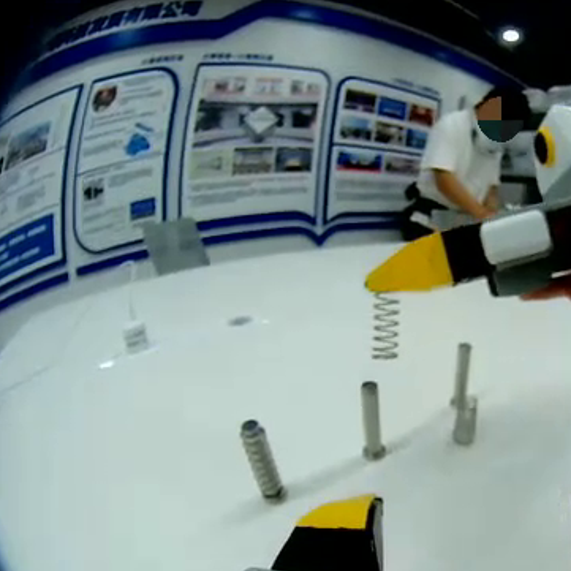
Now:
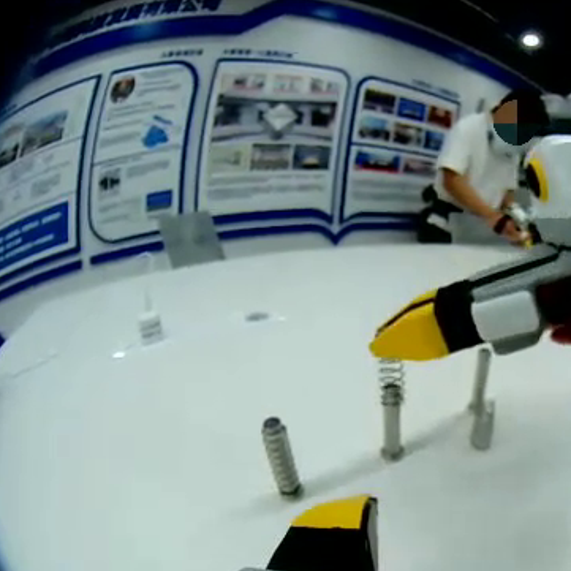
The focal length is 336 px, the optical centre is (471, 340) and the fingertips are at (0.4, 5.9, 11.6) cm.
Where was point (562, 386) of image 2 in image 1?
[547, 377]
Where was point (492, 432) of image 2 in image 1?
[475, 428]
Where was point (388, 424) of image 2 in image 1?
[368, 423]
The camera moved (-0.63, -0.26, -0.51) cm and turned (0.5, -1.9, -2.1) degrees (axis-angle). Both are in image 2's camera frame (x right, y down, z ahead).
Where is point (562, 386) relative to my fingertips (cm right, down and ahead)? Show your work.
In image 1: (547, 377)
Lens distortion: small
With the camera's turn undone = (547, 377) rotated by (-0.5, 1.9, 2.1) degrees = (557, 383)
Disparity in x = 557 − 562 = -5 px, too small to triangulate
Estimated depth ≈ 36.1 cm
Right of the camera ≈ 10.1 cm
Down from the camera ≈ 5.2 cm
From the fingertips = (right, down, depth) − fingertips = (10.1, 5.2, 36.1) − (0.4, 5.9, 11.6) = (9.7, -0.7, 24.5) cm
Would the fingertips close on that exact spot? no
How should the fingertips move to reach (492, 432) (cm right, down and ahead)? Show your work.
In image 1: (475, 428)
Lens distortion: small
With the camera's turn undone = (475, 428) rotated by (-0.5, 1.9, 2.1) degrees = (483, 432)
Disparity in x = 483 − 492 = -9 px, too small to triangulate
Estimated depth ≈ 27.2 cm
Right of the camera ≈ 1.7 cm
Down from the camera ≈ 7.7 cm
From the fingertips = (right, down, depth) − fingertips = (1.7, 7.7, 27.2) − (0.4, 5.9, 11.6) = (1.3, 1.8, 15.6) cm
Would the fingertips close on that exact spot? no
